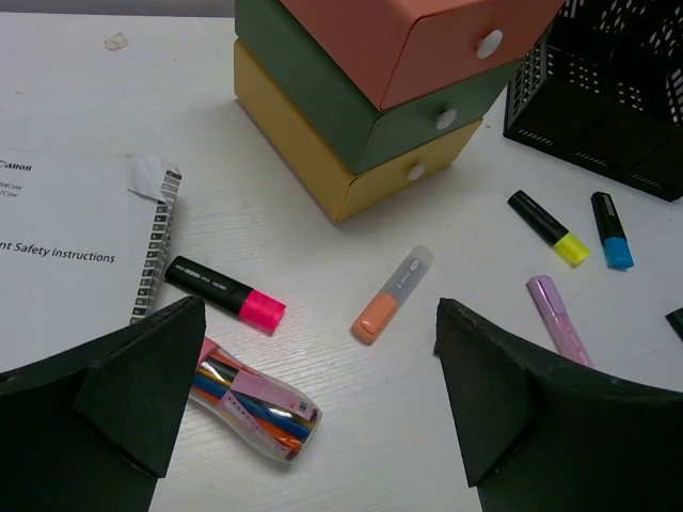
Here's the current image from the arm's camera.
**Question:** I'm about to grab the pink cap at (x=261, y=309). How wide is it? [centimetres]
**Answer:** Somewhere near 3.3 centimetres.

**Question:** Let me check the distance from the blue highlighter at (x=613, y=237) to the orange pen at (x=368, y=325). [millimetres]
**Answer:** Around 333 millimetres.

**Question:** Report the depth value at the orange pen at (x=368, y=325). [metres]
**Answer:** Looks like 0.366 metres.

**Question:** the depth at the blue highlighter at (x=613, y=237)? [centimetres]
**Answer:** 48.7 centimetres or so.

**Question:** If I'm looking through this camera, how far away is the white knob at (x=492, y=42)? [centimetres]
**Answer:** Depth: 30.1 centimetres.

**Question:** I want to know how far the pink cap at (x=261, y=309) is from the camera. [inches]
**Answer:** Close to 13.8 inches.

